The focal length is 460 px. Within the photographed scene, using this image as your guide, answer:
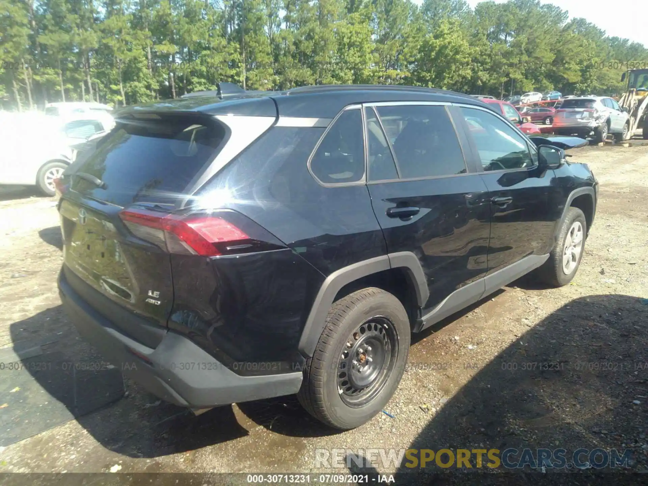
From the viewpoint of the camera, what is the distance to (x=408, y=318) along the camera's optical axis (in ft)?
9.81

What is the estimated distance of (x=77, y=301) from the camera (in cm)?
273

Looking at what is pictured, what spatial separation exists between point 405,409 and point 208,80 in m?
30.9

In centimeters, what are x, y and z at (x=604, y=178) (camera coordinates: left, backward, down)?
(-682, -1115, -157)

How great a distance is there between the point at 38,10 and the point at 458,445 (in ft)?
98.0

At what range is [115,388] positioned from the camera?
3.19 m

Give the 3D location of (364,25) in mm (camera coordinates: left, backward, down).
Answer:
(-2936, -33344, -15860)

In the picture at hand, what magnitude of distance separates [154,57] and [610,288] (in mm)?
31377

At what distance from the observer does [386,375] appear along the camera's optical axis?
9.66 ft

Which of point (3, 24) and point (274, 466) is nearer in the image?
point (274, 466)

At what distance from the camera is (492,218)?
345 cm

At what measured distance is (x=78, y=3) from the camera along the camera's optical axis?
24.2 meters

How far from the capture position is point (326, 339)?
2.43 metres

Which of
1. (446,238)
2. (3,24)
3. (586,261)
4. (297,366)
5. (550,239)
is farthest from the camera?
(3,24)

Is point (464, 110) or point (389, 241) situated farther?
point (464, 110)

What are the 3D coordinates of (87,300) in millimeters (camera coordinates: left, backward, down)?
(1380, -2670, 335)

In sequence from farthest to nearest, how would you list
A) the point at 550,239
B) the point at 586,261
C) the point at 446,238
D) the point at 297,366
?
the point at 586,261 → the point at 550,239 → the point at 446,238 → the point at 297,366

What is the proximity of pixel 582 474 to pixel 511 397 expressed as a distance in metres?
0.65

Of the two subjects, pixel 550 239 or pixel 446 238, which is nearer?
pixel 446 238

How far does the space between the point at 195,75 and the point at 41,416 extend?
30.5m

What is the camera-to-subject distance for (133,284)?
2258 millimetres

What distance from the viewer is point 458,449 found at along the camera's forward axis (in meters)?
2.63

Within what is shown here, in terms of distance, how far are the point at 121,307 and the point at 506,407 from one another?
7.97 ft
